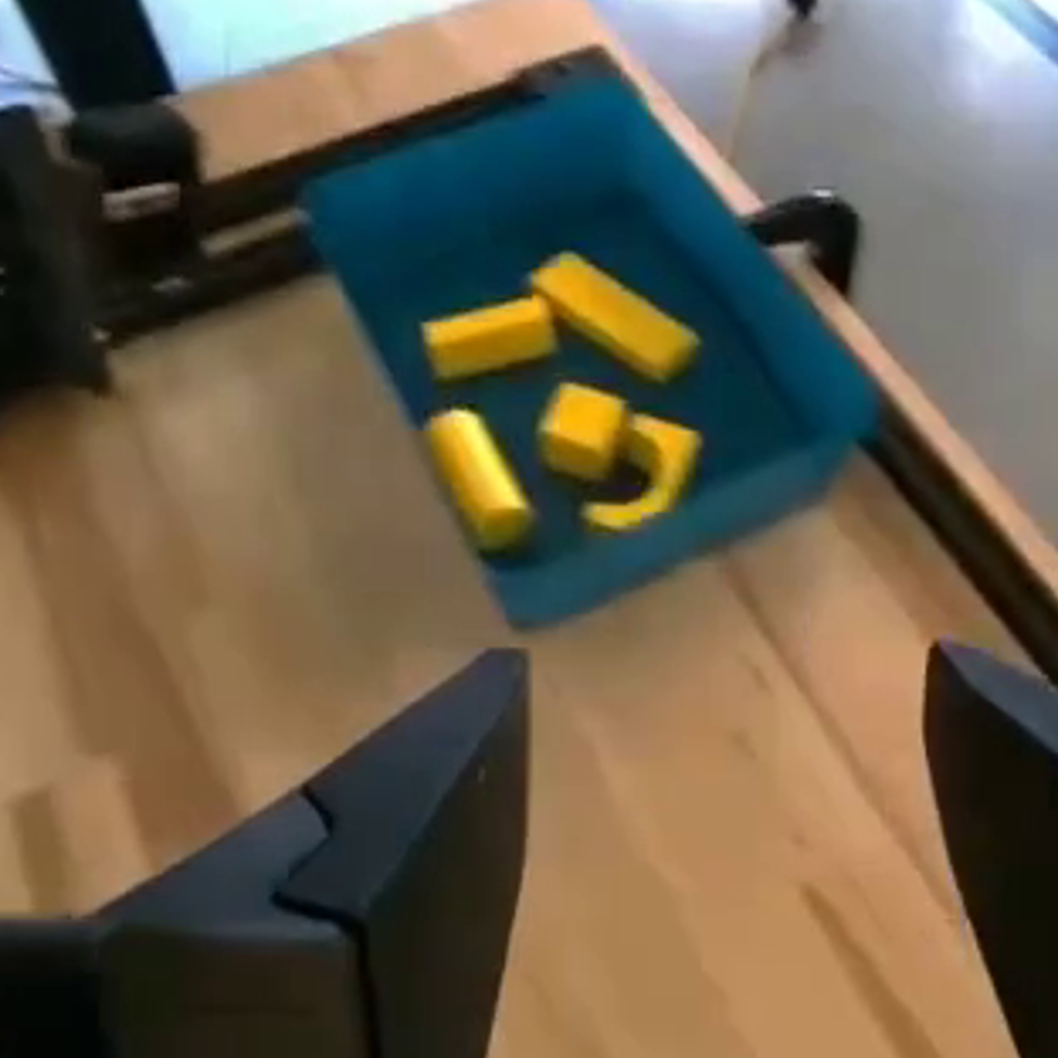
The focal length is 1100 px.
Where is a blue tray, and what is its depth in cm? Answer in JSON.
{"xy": [564, 178], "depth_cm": 61.8}
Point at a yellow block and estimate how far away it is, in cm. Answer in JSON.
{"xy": [608, 313], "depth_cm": 56.4}
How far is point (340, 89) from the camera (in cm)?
68.8
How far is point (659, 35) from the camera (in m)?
2.154
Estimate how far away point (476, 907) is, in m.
0.084
